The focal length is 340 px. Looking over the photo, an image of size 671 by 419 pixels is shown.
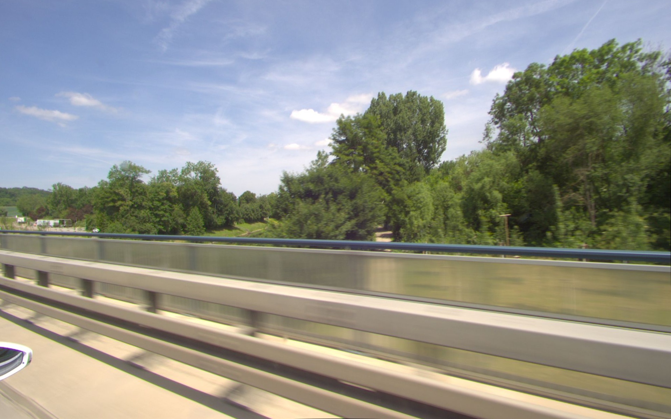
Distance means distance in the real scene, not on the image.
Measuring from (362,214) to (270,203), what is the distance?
8.12m

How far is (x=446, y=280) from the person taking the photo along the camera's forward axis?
93.1ft

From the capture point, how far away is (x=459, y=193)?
49.6 m

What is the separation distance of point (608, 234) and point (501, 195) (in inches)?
493

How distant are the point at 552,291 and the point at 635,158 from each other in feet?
62.9

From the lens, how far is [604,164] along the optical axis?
111ft

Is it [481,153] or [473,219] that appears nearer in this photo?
[473,219]

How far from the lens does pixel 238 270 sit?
390cm

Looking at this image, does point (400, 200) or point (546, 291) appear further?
point (400, 200)

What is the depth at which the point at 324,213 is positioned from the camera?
23.1 m

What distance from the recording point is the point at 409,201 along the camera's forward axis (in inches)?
1584

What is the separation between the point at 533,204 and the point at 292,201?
26.6 metres

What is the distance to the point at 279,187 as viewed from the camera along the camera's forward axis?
26799 mm

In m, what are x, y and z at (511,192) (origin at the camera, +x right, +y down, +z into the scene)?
(22.24, -2.79, 43.42)

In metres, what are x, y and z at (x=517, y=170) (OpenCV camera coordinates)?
(20.45, -4.92, 38.67)

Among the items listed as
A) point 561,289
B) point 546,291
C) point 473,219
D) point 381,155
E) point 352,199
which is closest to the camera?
point 561,289

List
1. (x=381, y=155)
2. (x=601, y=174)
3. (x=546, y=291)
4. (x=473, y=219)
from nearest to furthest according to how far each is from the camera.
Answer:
(x=546, y=291)
(x=601, y=174)
(x=473, y=219)
(x=381, y=155)

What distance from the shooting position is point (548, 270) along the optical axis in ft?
92.2

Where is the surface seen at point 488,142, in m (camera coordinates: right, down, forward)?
(25.62, -11.84, 57.70)

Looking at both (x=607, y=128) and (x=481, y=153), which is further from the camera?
(x=481, y=153)

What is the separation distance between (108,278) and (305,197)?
2322cm

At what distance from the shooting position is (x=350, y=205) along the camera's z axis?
2595 cm

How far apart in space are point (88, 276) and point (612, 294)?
2601 centimetres
